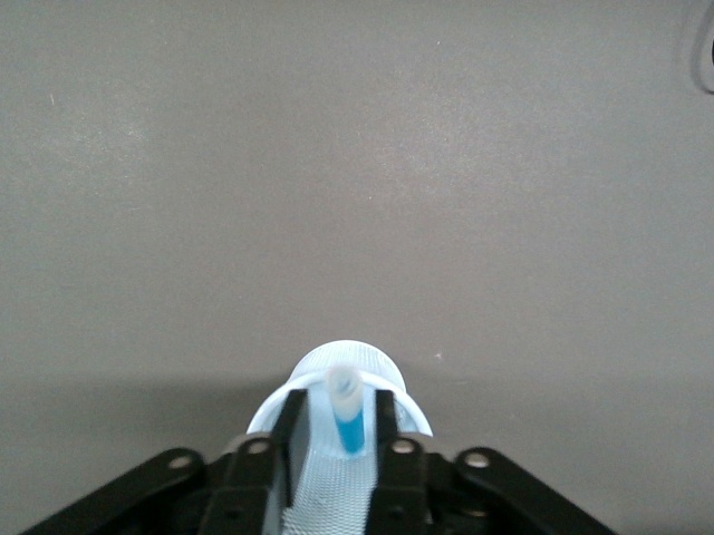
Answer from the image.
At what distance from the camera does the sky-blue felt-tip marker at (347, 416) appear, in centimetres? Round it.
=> 21 cm.
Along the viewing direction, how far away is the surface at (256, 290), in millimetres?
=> 288 mm.
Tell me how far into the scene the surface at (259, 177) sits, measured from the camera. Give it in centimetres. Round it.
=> 29 cm.
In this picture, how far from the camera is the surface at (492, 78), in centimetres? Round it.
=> 29 cm.
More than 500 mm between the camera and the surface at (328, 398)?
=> Nope.
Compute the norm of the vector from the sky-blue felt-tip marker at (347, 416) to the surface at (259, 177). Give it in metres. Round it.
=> 0.17 m.
